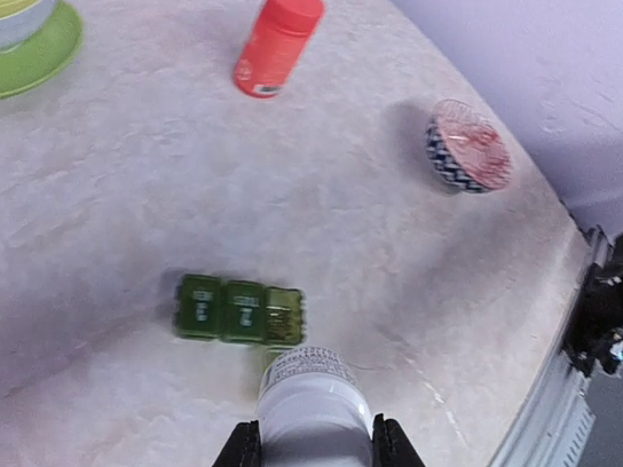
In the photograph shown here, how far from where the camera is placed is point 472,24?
0.61 meters

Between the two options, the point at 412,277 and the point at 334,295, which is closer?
the point at 334,295

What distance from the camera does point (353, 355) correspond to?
1.004ft

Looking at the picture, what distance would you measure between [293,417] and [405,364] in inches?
10.18

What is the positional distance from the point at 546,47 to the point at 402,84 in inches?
11.51

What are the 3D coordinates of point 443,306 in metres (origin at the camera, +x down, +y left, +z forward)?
(0.069, -0.126, 0.367)

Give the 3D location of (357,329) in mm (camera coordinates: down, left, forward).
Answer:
(77, -37, 318)

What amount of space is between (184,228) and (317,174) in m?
0.14

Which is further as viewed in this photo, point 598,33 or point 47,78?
point 598,33

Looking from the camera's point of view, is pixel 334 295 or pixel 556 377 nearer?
pixel 334 295

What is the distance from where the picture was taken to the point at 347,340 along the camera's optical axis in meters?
0.31

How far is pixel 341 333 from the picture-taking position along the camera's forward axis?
1.017 feet

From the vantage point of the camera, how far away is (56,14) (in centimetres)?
30.4

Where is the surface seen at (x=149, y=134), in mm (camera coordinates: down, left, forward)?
(-83, 134, 312)

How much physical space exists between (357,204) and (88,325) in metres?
0.25

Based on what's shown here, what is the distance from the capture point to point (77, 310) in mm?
234

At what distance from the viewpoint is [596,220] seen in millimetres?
609

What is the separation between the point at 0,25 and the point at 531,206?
64.3cm

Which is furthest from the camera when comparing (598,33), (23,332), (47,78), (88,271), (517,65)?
(517,65)

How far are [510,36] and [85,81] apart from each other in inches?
25.01

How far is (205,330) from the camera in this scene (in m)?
0.24

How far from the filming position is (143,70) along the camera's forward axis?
33.7 centimetres

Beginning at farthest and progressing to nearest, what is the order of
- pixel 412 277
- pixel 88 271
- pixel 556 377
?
pixel 556 377
pixel 412 277
pixel 88 271
